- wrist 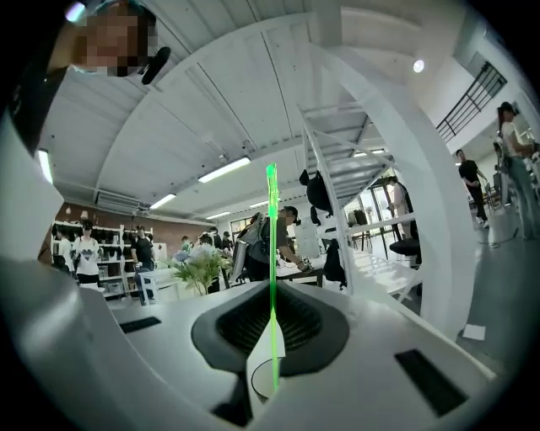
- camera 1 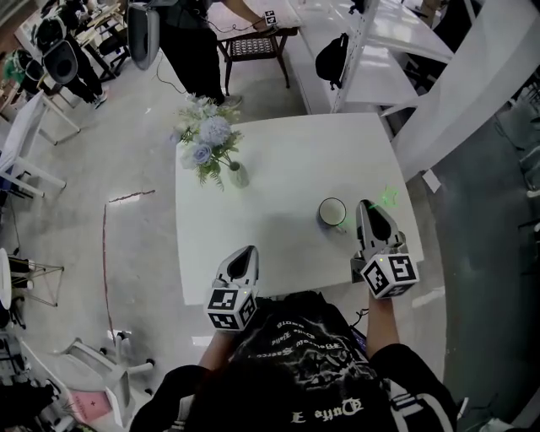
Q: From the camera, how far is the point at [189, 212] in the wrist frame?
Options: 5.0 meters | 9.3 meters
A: 5.0 meters
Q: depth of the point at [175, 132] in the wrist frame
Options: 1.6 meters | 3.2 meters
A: 1.6 meters
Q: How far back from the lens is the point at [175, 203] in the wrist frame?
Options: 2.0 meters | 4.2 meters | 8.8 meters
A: 4.2 meters
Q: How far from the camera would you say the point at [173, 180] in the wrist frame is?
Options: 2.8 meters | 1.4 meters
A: 2.8 meters
